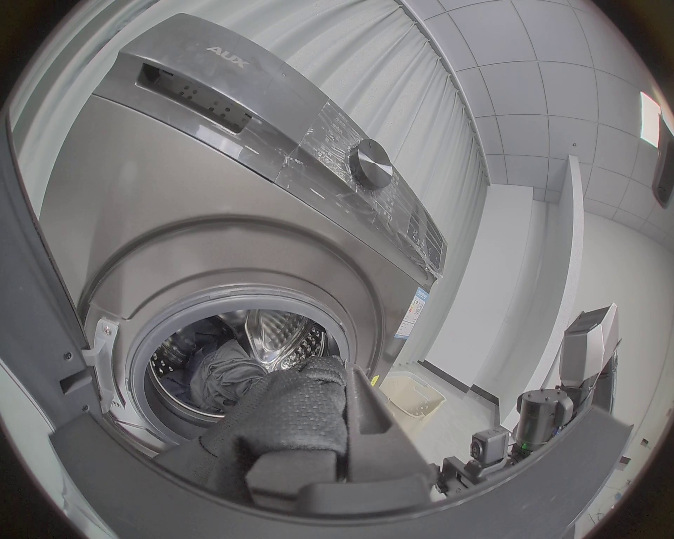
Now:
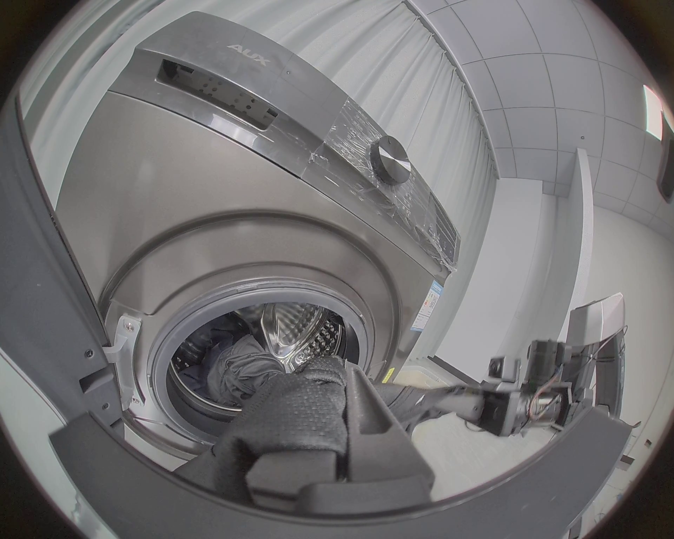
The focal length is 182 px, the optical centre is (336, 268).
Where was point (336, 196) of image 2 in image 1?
[312, 201]
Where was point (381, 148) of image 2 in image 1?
[361, 152]
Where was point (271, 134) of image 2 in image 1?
[245, 138]
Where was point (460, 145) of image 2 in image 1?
[452, 152]
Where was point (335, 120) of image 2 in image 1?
[313, 122]
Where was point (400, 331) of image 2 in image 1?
[383, 339]
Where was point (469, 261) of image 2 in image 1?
[459, 266]
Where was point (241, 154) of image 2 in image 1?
[215, 158]
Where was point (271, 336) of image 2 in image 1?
[256, 341]
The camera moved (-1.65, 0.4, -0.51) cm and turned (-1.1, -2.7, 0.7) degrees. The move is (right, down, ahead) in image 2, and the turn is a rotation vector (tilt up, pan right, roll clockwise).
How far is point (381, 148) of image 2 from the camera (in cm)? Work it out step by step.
Match in image 1: (361, 152)
Lens distortion: too large to triangulate
Depth by eye ≈ 17.3 cm
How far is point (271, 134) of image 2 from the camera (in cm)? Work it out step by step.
Match in image 1: (245, 138)
Lens distortion: too large to triangulate
Depth by eye ≈ 12.9 cm
